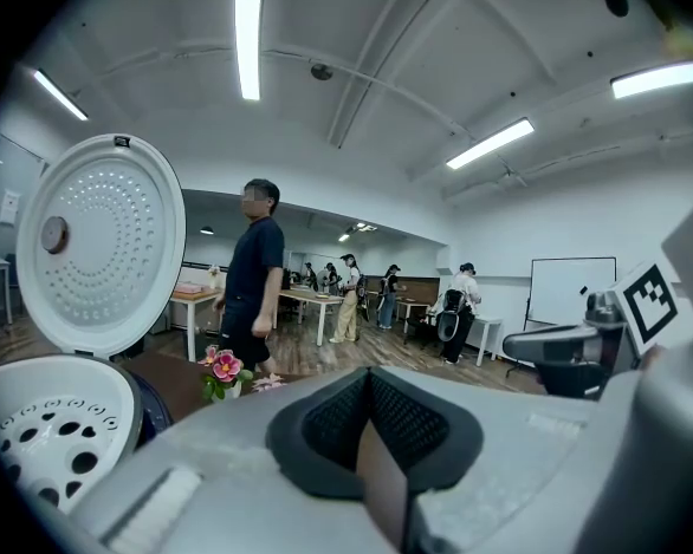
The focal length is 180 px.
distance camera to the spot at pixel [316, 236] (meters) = 4.61
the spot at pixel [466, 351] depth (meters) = 2.78
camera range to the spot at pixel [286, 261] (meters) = 4.47
